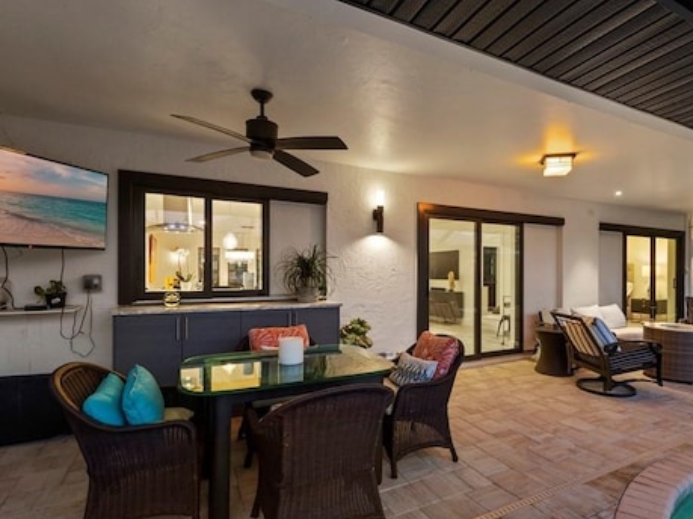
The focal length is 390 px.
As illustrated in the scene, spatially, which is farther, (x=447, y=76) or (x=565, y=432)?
(x=565, y=432)

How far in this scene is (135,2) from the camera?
213 centimetres

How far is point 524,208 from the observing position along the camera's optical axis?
625 cm

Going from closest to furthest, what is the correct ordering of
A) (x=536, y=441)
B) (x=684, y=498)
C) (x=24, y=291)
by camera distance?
(x=684, y=498)
(x=536, y=441)
(x=24, y=291)

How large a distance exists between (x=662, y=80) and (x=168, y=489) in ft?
11.9

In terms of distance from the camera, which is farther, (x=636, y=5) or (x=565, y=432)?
(x=565, y=432)

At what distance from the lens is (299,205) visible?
492cm

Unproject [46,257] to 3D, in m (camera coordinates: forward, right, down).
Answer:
(3.86, -2.69, -0.01)

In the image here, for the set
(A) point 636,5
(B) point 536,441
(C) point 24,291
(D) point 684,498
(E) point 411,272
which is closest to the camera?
(A) point 636,5

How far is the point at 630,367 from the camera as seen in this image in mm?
4211

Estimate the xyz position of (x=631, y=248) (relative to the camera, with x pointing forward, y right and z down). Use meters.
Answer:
(7.49, 5.93, -0.23)

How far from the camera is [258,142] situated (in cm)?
291

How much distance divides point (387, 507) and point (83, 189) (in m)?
3.48

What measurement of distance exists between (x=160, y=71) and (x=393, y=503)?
3201mm

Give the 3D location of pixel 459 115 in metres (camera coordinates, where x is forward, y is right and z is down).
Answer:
(3.28, 0.98, -1.22)

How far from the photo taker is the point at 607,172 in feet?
15.7

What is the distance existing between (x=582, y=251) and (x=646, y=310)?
2535 millimetres

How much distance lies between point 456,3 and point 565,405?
398 centimetres

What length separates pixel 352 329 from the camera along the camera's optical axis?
15.6 feet

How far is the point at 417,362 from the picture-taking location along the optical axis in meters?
2.92

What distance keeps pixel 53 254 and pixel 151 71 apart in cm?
209

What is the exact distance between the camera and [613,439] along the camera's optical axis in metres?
3.06

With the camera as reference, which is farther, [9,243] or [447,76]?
[9,243]
